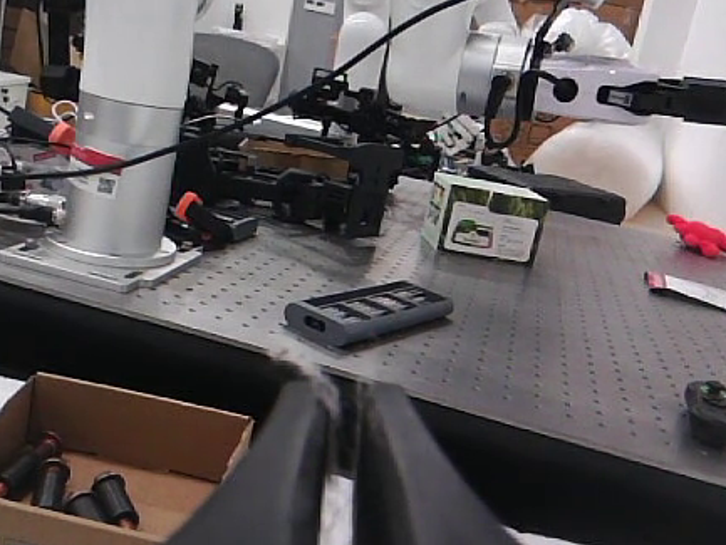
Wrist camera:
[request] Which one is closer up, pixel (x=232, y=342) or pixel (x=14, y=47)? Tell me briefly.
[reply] Comparing pixel (x=232, y=342) with pixel (x=14, y=47), the nearer to the camera is pixel (x=232, y=342).
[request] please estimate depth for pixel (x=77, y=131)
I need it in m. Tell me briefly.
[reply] The estimated depth of pixel (x=77, y=131) from the camera is 0.736 m.
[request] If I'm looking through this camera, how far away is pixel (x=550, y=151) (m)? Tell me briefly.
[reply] The z-distance from the camera to pixel (x=550, y=151) is 2.185 m.
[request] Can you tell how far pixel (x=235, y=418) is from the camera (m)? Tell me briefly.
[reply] From where the picture was taken, pixel (x=235, y=418) is about 0.536 m away.
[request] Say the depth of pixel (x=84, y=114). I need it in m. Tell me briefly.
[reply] Pixel (x=84, y=114) lies at roughly 0.726 m from the camera.
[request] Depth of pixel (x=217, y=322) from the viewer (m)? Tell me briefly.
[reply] Along the camera's viewing axis, pixel (x=217, y=322) is 0.675 m out.
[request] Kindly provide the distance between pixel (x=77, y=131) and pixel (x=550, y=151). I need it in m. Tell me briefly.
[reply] Pixel (x=77, y=131) and pixel (x=550, y=151) are 1.648 m apart.
